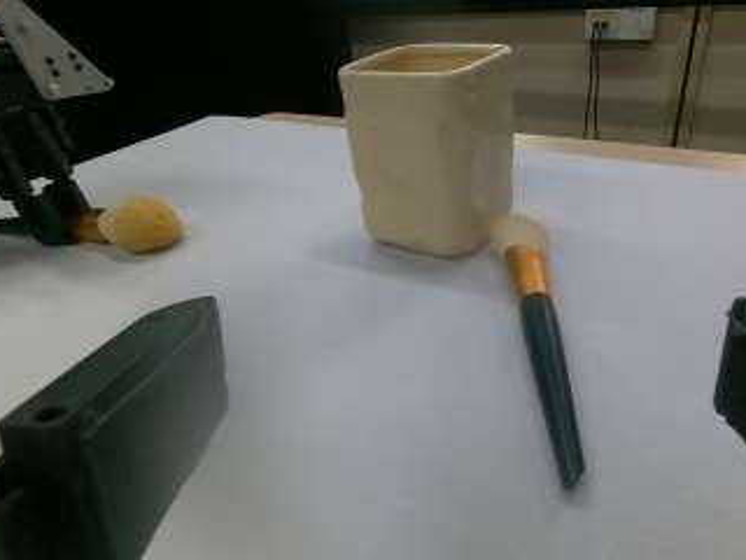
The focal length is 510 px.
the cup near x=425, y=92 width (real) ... 9.6 cm
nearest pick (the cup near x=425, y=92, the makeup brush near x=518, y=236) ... The cup
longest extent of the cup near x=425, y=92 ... 13.5 cm
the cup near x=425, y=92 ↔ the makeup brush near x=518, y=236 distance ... 9.5 cm
